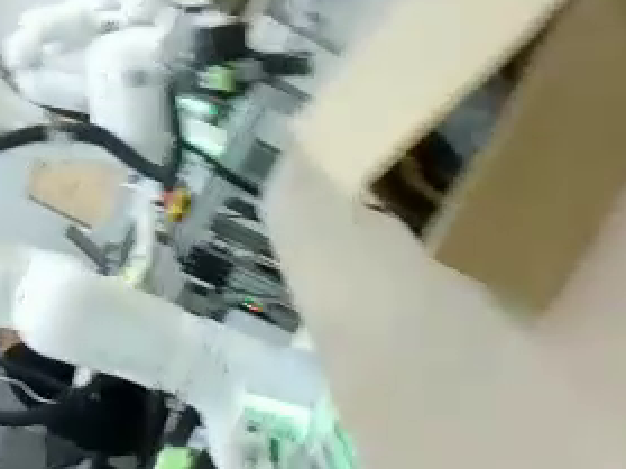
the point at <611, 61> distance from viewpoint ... 0.40 m
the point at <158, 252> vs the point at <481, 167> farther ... the point at <158, 252>
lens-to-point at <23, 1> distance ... 5.75 m
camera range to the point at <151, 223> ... 2.72 m
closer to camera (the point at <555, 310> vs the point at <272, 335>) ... the point at <555, 310>
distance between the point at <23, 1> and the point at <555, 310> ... 6.08 m
